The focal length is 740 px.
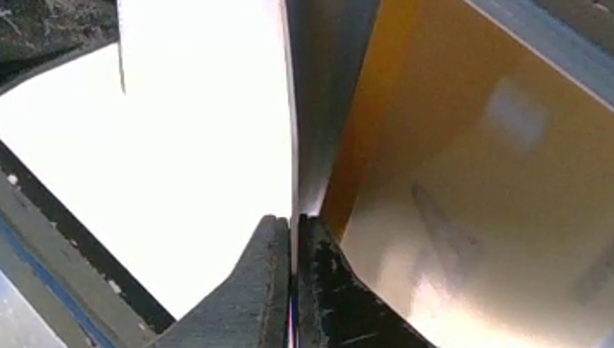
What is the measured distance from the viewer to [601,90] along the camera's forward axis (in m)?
0.095

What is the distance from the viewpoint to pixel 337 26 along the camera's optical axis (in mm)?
130

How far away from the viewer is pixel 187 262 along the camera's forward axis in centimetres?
24.8

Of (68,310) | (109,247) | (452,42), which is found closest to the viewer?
(452,42)

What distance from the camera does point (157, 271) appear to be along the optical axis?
272 mm

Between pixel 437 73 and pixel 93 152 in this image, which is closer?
pixel 437 73

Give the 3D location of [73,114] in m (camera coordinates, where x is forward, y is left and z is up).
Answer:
(0.254, 0.081, 0.021)

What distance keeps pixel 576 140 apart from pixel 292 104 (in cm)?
5.7

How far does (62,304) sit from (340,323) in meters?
0.311

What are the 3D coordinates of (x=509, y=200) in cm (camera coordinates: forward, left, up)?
(11.3, -3.1, -0.4)

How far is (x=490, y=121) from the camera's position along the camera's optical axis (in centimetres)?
10.9

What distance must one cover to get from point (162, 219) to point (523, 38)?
0.546ft

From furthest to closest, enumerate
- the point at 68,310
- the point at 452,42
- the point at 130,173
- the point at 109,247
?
the point at 68,310
the point at 109,247
the point at 130,173
the point at 452,42

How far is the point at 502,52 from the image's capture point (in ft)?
0.335

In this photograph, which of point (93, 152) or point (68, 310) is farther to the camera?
point (68, 310)

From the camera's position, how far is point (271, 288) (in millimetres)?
104

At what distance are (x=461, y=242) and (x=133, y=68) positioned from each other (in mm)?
105

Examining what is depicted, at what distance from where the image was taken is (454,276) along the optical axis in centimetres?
13.0

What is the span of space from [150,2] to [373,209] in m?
0.072

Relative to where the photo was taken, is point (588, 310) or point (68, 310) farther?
point (68, 310)

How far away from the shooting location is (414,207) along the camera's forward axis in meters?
0.129

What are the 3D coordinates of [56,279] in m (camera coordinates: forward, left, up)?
(0.375, 0.127, -0.053)
